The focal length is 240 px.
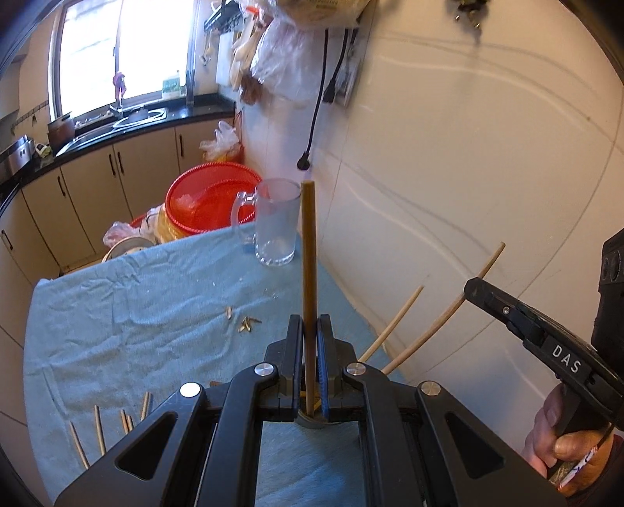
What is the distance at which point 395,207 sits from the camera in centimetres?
41.9

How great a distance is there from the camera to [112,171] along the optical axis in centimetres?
90.6

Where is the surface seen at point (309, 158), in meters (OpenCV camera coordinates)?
(0.000, -0.277, 0.616)

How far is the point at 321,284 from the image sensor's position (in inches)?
17.64

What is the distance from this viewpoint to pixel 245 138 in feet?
3.40

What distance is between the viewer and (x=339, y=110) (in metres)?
0.46

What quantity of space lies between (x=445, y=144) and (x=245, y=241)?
1.366ft

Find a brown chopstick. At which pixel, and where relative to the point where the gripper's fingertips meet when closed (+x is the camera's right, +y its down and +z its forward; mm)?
[308,254], offset (0, -37, -35)

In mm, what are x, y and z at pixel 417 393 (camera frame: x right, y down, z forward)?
(34, 43, 62)

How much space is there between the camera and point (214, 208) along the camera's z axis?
814 millimetres

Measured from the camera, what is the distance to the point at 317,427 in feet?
0.84

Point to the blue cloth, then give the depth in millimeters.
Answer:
(137,312), 333 millimeters

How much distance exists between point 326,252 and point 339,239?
0.267ft

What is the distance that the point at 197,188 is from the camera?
0.80 meters

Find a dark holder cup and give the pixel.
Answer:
(312, 421)

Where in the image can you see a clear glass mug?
(275, 222)

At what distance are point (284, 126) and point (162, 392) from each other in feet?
2.51

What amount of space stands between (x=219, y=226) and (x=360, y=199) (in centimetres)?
49.9

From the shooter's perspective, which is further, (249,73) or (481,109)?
(249,73)

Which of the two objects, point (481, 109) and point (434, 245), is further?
point (434, 245)

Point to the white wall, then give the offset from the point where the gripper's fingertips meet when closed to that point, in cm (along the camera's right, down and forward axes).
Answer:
(468,176), offset (22.8, -15.5, 14.3)
